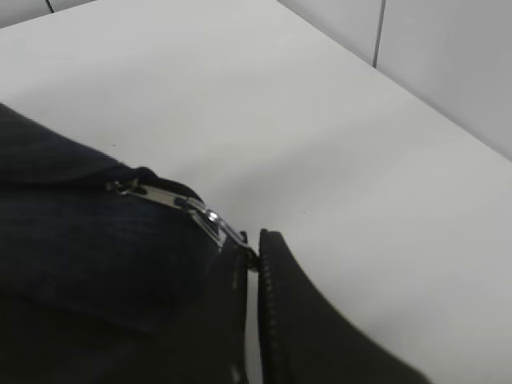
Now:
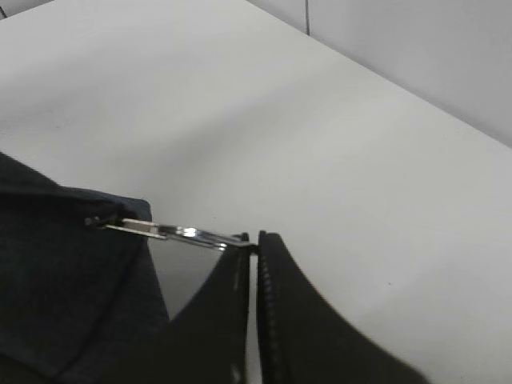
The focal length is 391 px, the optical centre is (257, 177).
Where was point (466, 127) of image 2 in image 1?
out of view
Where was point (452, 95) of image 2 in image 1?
out of view
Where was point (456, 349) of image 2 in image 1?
out of view
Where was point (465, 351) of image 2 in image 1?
out of view
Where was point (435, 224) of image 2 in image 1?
out of view
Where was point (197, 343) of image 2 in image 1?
on the gripper
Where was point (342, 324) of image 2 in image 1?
on the gripper
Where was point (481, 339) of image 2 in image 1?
out of view
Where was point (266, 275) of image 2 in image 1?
on the gripper
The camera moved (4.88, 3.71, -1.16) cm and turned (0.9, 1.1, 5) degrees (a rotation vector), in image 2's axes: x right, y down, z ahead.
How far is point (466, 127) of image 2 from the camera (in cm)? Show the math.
Same point in image 1: out of view, so can't triangulate
Estimated depth ≈ 30.7 cm
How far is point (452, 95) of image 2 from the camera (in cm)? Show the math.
Same point in image 1: out of view, so can't triangulate
Estimated depth ≈ 31.0 cm
